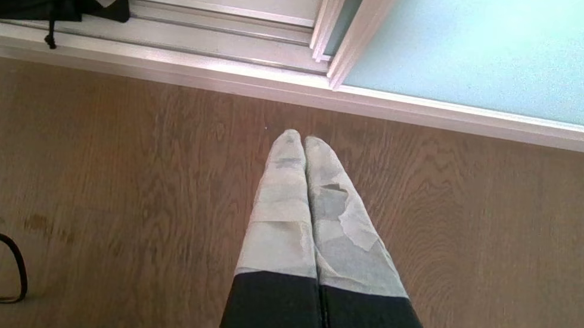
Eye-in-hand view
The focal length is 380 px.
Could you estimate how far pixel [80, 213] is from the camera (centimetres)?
Depth: 52.5 cm.
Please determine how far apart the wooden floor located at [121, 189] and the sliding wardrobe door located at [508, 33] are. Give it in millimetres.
Best guess: 502 mm.
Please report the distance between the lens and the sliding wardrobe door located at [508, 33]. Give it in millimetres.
Roughly 358 mm.
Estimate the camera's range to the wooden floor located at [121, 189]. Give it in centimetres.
Roughly 53.6 cm from the viewpoint.
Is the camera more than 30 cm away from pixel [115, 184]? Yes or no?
Yes
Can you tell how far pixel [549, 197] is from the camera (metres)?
Pixel [549, 197] sits about 0.623 m away.
